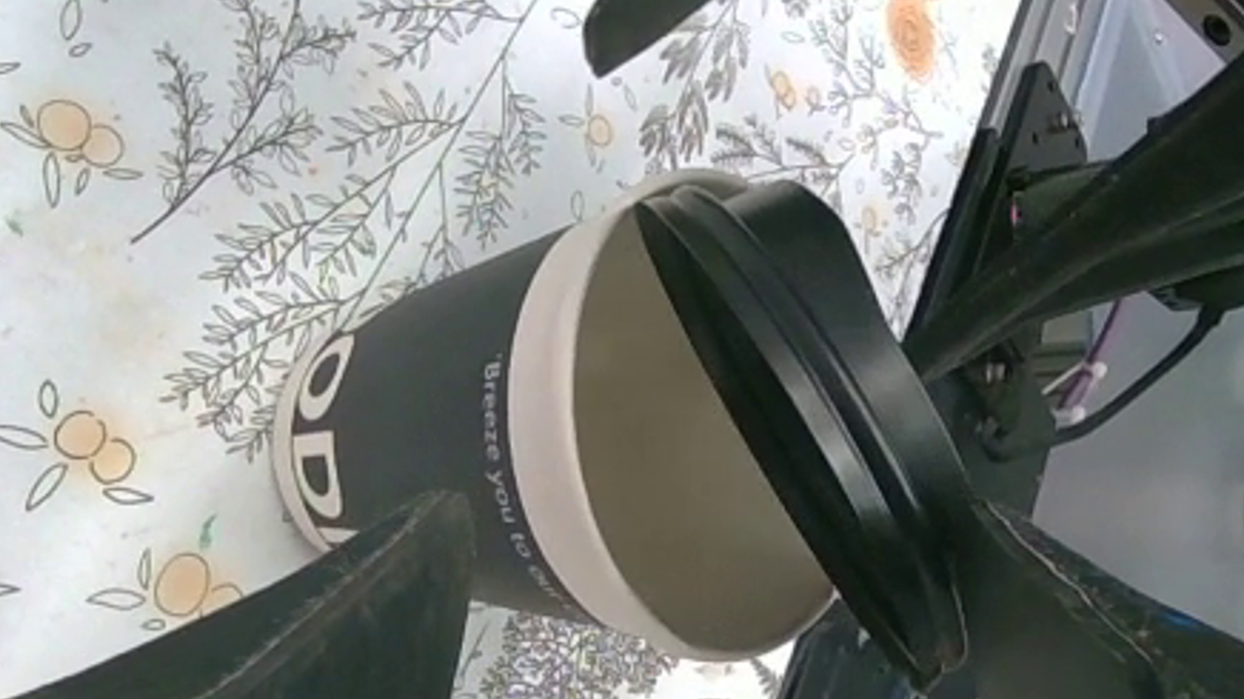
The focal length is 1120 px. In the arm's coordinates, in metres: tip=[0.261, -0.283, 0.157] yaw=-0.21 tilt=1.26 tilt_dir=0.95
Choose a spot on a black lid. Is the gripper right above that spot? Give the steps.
Black lid: pixel (808, 366)
Going straight down, the gripper lands at: (585, 531)
Error right in the image ≈ -0.002 m
Error up in the image ≈ 0.020 m
Image right, in the arm's axes = (cos(yaw), sin(yaw)) = (cos(-0.21), sin(-0.21)) = (0.978, -0.208)
Image up, in the arm's axes = (-sin(yaw), cos(yaw)) = (0.208, 0.978)
Move = error right × image right + error up × image up = -0.002 × (0.978, -0.208) + 0.020 × (0.208, 0.978) = (0.002, 0.020) m
New position = tip + move = (0.261, -0.283) + (0.002, 0.020) = (0.263, -0.263) m
Distance to move = √(0.002² + 0.020²) = 0.02010 m
Lined up (within 0.02 m)? 0.02010 ≥ 0.02, so no
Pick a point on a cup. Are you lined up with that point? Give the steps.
Cup: pixel (534, 380)
Going straight down, the gripper lands at: (585, 531)
Error right in the image ≈ -0.005 m
Error up in the image ≈ 0.023 m
Image right, in the arm's axes = (cos(yaw), sin(yaw)) = (cos(-0.21), sin(-0.21)) = (0.978, -0.208)
Image up, in the arm's axes = (-sin(yaw), cos(yaw)) = (0.208, 0.978)
Move = error right × image right + error up × image up = -0.005 × (0.978, -0.208) + 0.023 × (0.208, 0.978) = (0.000, 0.024) m
New position = tip + move = (0.261, -0.283) + (0.000, 0.024) = (0.261, -0.259) m
Distance to move = √(0.000² + 0.024²) = 0.024 m
Lined up (within 0.02 m)? 0.024 ≥ 0.02, so no
